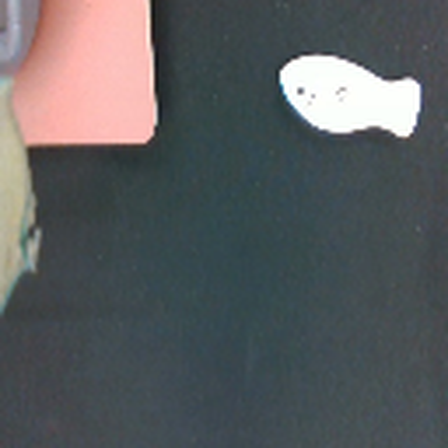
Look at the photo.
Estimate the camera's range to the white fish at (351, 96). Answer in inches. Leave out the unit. 11.2
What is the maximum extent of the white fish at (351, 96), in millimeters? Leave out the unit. 91
